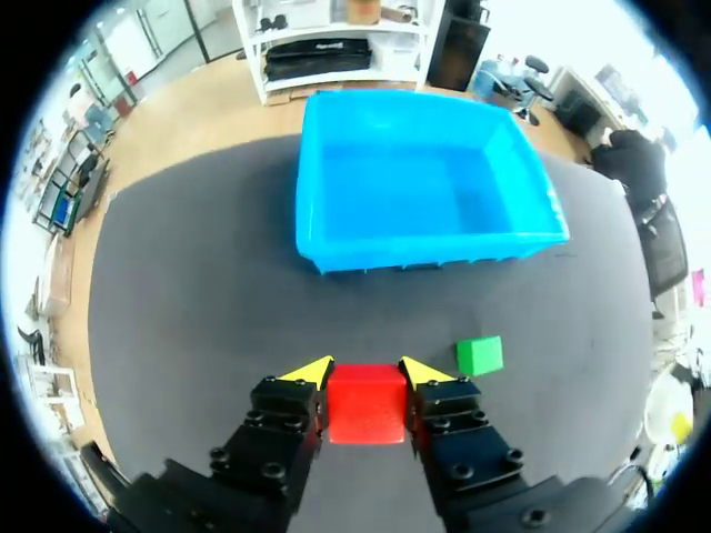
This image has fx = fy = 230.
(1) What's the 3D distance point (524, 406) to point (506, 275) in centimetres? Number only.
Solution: 14.8
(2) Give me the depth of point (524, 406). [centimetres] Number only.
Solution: 17.7
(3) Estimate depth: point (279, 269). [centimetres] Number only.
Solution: 20.5
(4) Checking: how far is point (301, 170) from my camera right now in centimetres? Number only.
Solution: 15.0
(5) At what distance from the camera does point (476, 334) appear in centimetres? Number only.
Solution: 19.7
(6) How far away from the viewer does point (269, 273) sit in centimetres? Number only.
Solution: 20.3
